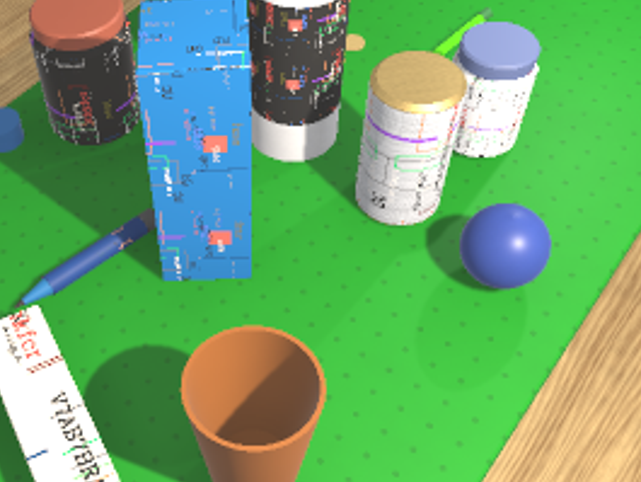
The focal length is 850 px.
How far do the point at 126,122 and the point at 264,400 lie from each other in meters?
0.307

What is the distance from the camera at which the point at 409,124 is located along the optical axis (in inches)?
23.83

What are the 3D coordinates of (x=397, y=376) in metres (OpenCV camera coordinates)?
(0.052, 0.093, 0.599)

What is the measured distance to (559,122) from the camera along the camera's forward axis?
775 millimetres

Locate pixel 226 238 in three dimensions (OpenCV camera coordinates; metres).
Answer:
(-0.067, -0.002, 0.608)

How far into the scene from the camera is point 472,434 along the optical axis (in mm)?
574

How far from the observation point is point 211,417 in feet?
1.717

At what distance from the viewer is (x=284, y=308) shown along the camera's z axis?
63.0 centimetres

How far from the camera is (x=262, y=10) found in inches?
24.75

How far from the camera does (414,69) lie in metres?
0.621

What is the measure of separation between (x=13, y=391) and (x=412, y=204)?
0.324 meters

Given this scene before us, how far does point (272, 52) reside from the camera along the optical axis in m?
0.649

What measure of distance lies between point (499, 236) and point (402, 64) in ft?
0.451
